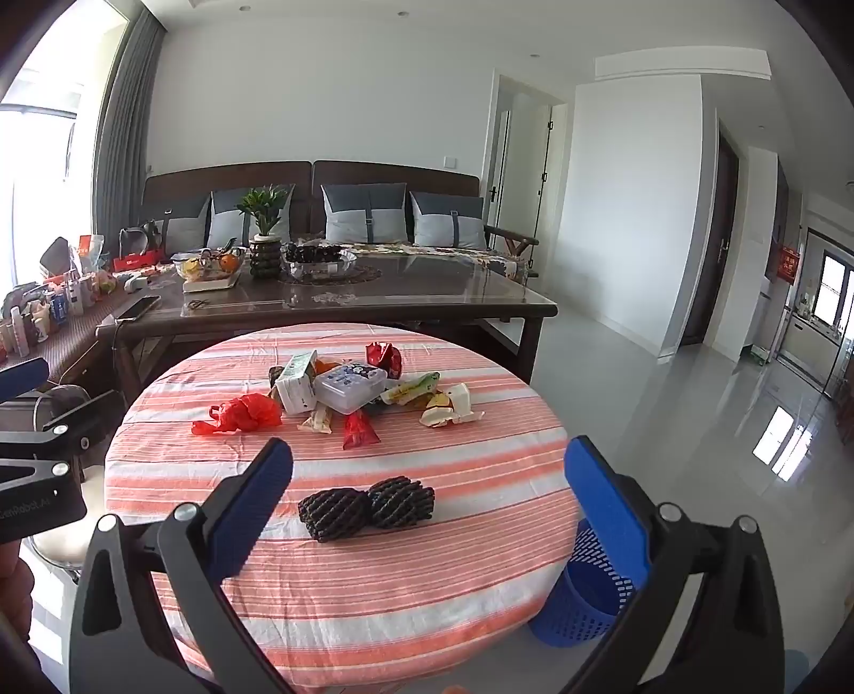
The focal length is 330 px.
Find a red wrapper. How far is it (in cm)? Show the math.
Position in the image: (384, 355)
Edge pixels: (367, 361), (401, 361)
Size in the image = 401 − 367 = 34 px
Physical size ≈ 4.9 cm
Distance = focal length × physical size / size in the image = 330 × 4.9 / 34 = 47.6 cm
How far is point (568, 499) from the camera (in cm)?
32.7
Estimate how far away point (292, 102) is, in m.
1.684
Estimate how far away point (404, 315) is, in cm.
78.7
